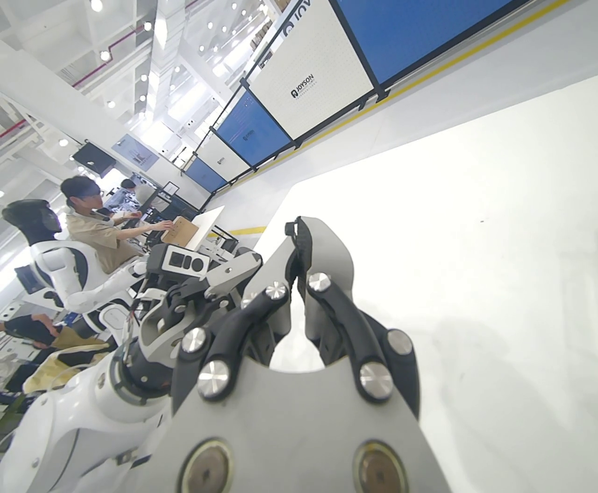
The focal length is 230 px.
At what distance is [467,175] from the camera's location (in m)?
0.31

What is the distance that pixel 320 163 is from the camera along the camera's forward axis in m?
2.22

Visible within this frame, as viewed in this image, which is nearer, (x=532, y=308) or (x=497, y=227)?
(x=532, y=308)

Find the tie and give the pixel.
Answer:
(289, 228)

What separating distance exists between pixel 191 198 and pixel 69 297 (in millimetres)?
4069

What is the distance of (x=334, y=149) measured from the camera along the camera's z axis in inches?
86.40

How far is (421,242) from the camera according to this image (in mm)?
300

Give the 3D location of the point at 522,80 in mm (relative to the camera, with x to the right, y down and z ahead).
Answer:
(1202, -860, 1156)

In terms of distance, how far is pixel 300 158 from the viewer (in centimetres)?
267.3

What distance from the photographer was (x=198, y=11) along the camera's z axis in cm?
389.0

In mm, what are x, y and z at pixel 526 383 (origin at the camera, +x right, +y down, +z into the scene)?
(179, 118, 168)

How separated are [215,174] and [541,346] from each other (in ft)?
15.99

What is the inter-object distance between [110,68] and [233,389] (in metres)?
6.20

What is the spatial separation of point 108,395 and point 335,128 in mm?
2769

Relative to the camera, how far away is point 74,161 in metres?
4.05

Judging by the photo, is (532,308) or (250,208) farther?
(250,208)

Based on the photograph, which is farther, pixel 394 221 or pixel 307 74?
pixel 307 74

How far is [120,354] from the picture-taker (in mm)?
191
